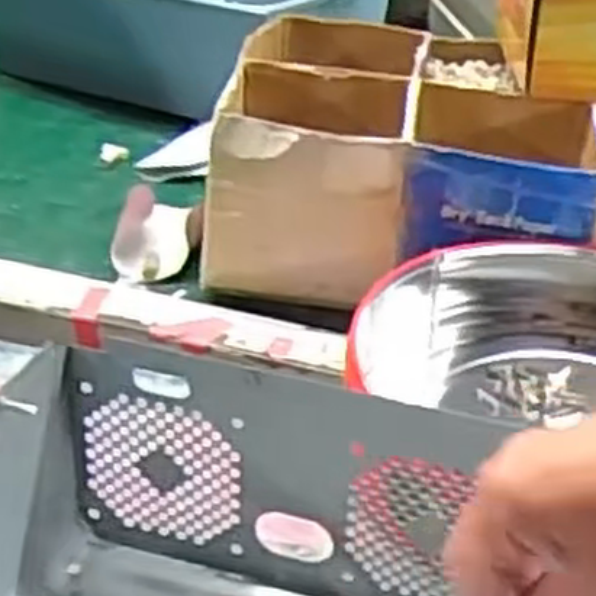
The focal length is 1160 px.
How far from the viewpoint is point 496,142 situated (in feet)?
2.703

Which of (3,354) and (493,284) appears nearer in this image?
(3,354)

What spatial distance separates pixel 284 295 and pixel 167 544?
246mm

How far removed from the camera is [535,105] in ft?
2.625

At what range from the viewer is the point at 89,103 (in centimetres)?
108.7

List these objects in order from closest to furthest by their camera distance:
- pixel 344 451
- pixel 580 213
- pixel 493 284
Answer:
pixel 344 451 < pixel 580 213 < pixel 493 284

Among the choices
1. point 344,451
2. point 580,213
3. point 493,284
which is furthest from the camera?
point 493,284

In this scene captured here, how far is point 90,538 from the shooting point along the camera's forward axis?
55.6 cm

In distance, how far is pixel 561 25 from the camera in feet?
2.503

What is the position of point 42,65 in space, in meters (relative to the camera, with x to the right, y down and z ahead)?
(-0.254, -0.233, 1.186)

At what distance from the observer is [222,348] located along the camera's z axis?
27.96 inches

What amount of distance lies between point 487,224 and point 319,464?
0.860 feet

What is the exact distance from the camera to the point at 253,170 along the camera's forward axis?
72.0 centimetres

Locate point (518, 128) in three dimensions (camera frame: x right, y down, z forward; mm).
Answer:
(157, -121, 813)

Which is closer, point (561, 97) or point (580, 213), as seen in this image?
point (580, 213)

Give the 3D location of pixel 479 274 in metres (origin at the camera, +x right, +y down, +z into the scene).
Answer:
(0.122, -0.016, 0.771)

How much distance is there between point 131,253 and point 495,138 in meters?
0.268

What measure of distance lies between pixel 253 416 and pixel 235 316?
0.237 metres

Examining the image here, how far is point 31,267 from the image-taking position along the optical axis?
2.545 ft

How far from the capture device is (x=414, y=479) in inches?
19.17

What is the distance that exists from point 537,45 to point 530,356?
22.7cm

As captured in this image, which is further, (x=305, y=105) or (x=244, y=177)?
(x=305, y=105)

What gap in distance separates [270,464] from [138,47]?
678 mm
